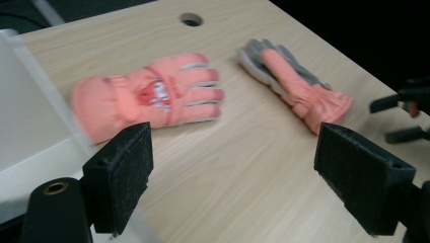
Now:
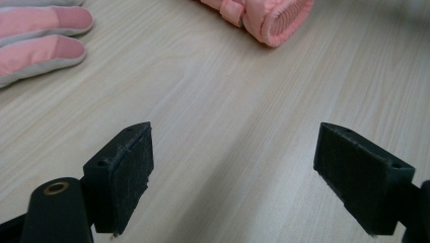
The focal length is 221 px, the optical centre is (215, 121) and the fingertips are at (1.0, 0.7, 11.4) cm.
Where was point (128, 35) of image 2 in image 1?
[240, 108]
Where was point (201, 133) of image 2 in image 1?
[275, 176]
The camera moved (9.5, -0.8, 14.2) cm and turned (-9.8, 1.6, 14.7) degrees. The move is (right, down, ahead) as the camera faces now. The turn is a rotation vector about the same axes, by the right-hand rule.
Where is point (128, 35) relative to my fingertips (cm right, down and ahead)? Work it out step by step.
In image 1: (240, 108)
Lens distortion: small
Without the rotation = (240, 108) rotated by (9.8, -1.6, -14.7) degrees = (225, 64)
Parallax in x = 225 - 128 = 97 px
Pixels from centre = 225 - 215 = 10 px
Depth = (focal length * move right - pixels from centre * move ahead) / parallax = (221 * 9.5 - 10 * 14.2) / 97 = (2099.5 - 142) / 97 = 1957.5 / 97 = 20.2 cm
Right of the camera = (x - centre x) * depth / focal length = (128 - 215) * 20.2 / 221 = -8.0 cm
Down from the camera = (y - centre y) * depth / focal length = (35 - 121) * 20.2 / 221 = -7.9 cm
Offset = (right, down, depth) - fingertips = (-8.0, -7.9, 20.2) - (1.0, 0.7, 11.4) = (-9.0, -8.6, 8.8) cm
Would the fingertips close on that exact spot? no
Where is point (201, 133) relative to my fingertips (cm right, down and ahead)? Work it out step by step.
In image 1: (275, 176)
Lens distortion: small
Without the rotation = (275, 176) rotated by (9.8, -1.6, -14.7) degrees = (274, 122)
Parallax in x = 274 - 201 = 73 px
Pixels from centre = 274 - 215 = 59 px
Depth = (focal length * move right - pixels from centre * move ahead) / parallax = (221 * 9.5 - 59 * 14.2) / 73 = (2099.5 - 837.8) / 73 = 1261.7 / 73 = 17.3 cm
Right of the camera = (x - centre x) * depth / focal length = (201 - 215) * 17.3 / 221 = -1.1 cm
Down from the camera = (y - centre y) * depth / focal length = (133 - 121) * 17.3 / 221 = 0.9 cm
Offset = (right, down, depth) - fingertips = (-1.1, 0.9, 17.3) - (1.0, 0.7, 11.4) = (-2.1, 0.2, 5.9) cm
Would the fingertips close on that exact spot? no
